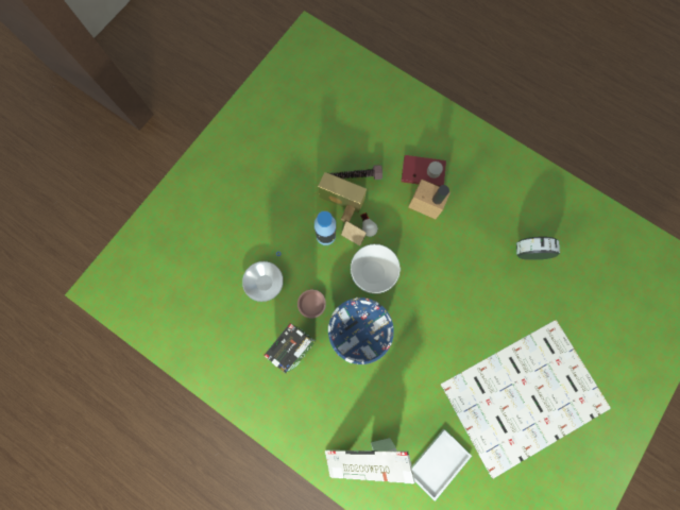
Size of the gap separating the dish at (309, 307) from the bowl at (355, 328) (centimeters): 3.8
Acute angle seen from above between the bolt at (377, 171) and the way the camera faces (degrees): 81
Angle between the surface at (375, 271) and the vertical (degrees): 90
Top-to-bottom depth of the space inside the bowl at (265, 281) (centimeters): 2.1
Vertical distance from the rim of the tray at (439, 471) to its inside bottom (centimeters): 0.8
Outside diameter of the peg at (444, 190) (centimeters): 2.3
